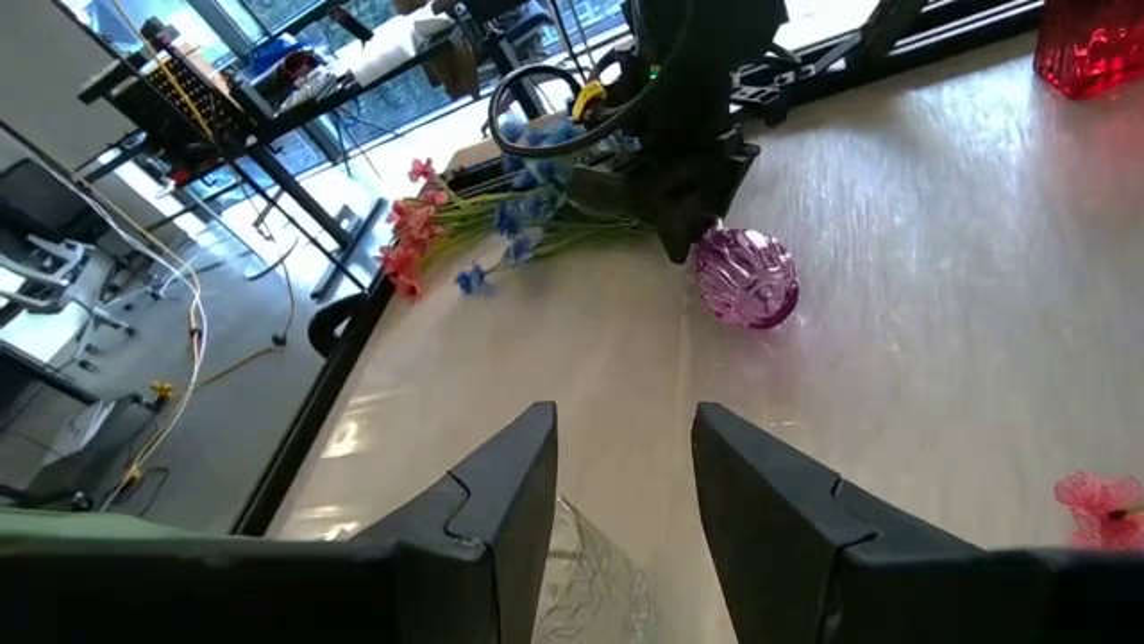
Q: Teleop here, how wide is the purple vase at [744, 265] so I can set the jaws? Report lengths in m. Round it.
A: 0.06
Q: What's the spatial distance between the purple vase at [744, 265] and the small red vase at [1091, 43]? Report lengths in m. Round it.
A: 0.27
